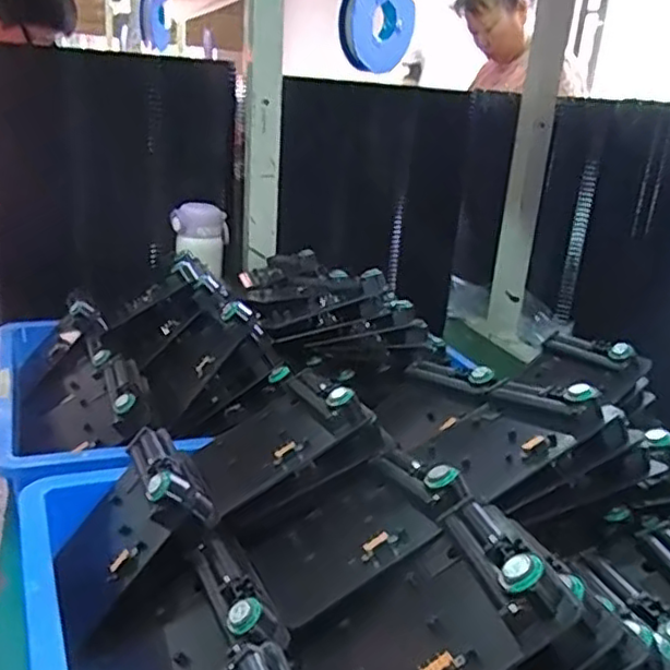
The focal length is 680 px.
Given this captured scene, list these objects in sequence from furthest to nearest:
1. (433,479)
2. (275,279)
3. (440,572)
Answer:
(275,279) > (433,479) > (440,572)

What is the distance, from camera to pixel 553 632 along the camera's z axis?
11.17 inches

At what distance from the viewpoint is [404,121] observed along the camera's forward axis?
3.831 feet

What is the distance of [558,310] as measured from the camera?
1154 mm

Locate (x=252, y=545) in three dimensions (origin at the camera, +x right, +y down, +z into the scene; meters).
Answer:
(-0.058, 0.148, 0.480)

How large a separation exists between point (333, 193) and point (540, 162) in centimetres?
35.1

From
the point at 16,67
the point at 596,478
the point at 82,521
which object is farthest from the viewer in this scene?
the point at 16,67

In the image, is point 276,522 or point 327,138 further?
point 327,138

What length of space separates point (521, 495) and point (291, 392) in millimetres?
219

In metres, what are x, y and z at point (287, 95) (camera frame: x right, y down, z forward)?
(-0.070, -0.355, 1.017)

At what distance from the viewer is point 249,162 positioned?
3.206 ft

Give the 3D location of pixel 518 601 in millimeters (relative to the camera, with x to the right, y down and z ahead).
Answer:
(78, 114, 291)

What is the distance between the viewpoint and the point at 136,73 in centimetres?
101.6

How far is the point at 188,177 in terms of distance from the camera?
3.841ft

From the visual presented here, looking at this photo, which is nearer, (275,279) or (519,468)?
(519,468)

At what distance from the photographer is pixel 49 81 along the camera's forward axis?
101.1cm

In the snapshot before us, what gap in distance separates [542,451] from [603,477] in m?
0.06

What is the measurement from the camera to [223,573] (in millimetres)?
417

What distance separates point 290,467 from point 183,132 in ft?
2.58

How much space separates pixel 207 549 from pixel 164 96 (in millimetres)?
819

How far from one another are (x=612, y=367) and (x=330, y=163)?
0.66m

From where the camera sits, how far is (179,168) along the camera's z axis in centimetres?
116.3

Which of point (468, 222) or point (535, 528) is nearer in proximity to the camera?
point (535, 528)
